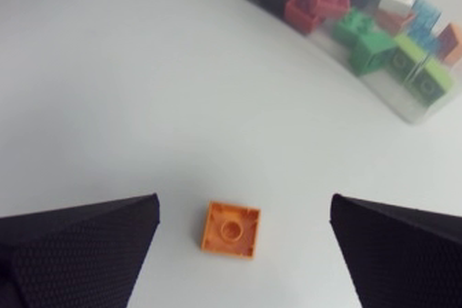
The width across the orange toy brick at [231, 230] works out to 3.1 cm.
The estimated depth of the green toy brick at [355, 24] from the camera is 22.3 cm.
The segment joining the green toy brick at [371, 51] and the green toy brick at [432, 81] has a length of 5.4 cm.
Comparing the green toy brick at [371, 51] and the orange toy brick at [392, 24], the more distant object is the green toy brick.
